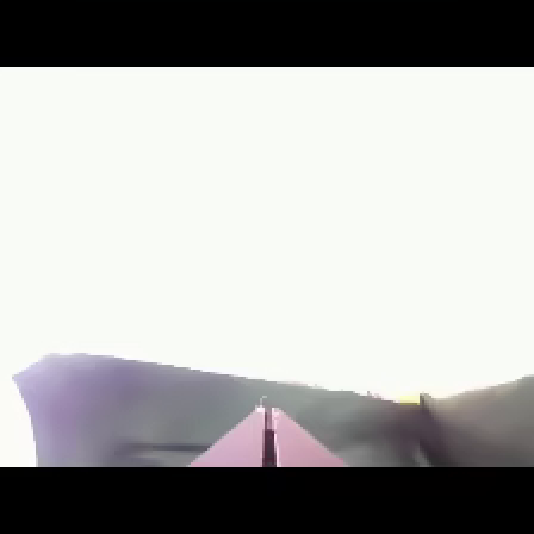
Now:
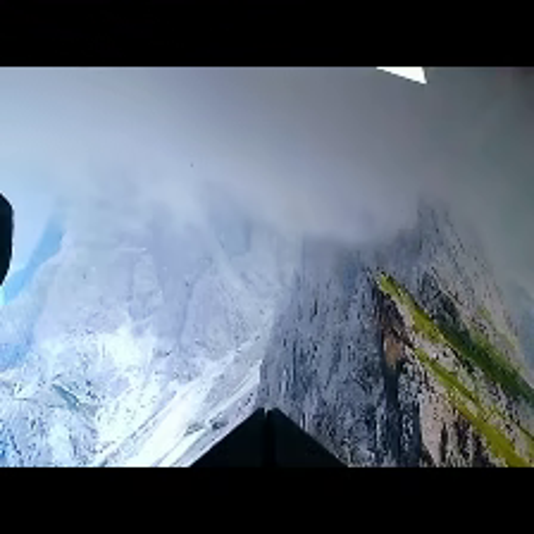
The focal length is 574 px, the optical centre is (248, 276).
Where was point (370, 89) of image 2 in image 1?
out of view
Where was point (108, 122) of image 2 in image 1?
out of view
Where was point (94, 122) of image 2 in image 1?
out of view
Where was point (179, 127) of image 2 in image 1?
out of view
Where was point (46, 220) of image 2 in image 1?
out of view
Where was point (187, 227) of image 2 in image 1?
out of view
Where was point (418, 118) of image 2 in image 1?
out of view
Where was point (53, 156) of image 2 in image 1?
out of view
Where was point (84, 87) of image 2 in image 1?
out of view
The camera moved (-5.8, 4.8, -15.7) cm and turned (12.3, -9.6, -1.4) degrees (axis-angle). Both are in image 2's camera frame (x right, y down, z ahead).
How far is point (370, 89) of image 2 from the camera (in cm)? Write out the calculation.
Match in image 1: out of view, so can't triangulate
Depth by eye ≈ 61.6 cm
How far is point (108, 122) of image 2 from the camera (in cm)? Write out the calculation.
Match in image 1: out of view, so can't triangulate
Depth by eye ≈ 46.3 cm
